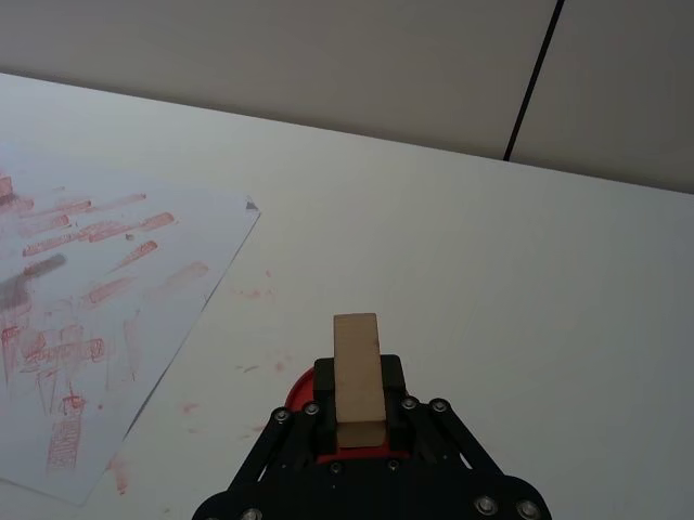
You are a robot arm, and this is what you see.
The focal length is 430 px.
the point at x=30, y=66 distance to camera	42 centimeters
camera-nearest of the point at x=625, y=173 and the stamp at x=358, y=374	the stamp at x=358, y=374
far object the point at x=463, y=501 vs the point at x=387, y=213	the point at x=387, y=213
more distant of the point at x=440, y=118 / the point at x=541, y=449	the point at x=440, y=118
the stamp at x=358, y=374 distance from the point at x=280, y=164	23 centimeters
